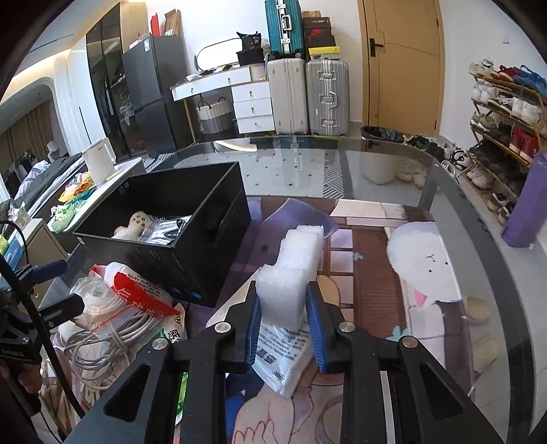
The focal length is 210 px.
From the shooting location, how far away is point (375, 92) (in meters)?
1.590

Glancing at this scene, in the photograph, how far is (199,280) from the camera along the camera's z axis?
14.1 centimetres

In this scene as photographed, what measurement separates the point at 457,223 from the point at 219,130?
2041mm

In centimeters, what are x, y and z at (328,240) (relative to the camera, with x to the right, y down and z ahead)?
(4.6, 0.3, 20.9)

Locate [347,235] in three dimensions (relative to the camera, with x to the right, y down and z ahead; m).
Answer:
(0.067, -0.002, 0.212)

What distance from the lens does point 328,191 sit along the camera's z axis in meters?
0.299

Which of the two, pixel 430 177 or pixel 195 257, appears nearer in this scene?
pixel 195 257

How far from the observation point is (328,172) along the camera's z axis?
347mm

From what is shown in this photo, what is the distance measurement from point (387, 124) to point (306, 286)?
2.349 m

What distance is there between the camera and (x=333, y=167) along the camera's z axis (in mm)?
358

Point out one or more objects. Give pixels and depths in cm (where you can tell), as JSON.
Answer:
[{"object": "white foam block", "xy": [294, 270], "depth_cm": 11.4}, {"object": "glass table", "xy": [376, 171]}, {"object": "black box", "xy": [191, 270], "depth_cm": 13.3}, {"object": "printed mat", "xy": [427, 266], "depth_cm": 17.0}]

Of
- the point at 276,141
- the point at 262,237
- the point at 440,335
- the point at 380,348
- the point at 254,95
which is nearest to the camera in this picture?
the point at 380,348

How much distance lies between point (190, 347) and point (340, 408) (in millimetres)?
106

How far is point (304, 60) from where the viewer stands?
1.237 m

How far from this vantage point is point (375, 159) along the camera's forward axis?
374 mm

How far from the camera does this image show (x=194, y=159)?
48.8 cm

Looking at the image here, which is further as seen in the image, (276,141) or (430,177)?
(276,141)

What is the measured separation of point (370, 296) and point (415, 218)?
0.438ft
